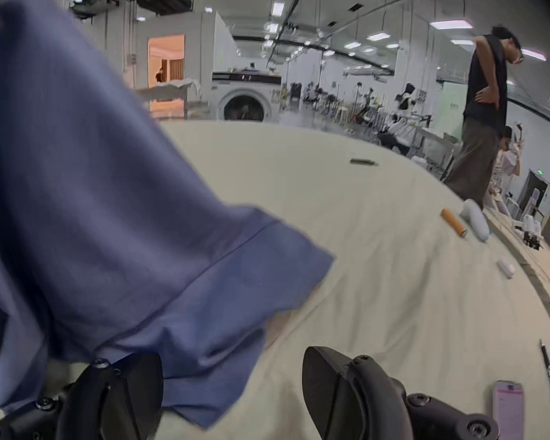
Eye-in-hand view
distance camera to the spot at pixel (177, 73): 540.4cm.
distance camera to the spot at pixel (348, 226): 27.5cm.
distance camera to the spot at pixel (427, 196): 47.3cm.
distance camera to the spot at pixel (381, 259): 23.3cm.
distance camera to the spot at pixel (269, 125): 80.7cm.
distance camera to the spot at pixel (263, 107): 179.8cm.
